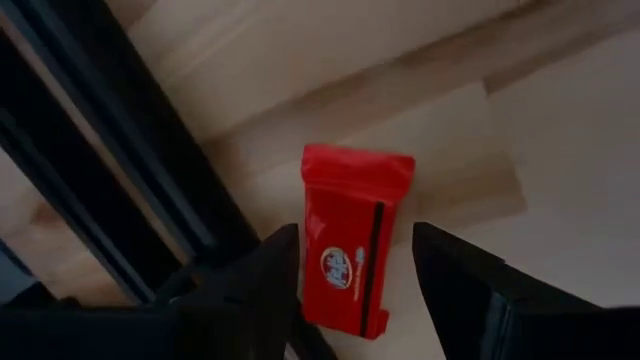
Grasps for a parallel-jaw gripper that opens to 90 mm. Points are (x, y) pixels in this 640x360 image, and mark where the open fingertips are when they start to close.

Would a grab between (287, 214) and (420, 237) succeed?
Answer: Yes

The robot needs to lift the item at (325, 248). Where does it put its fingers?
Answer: [[288, 240], [419, 265]]

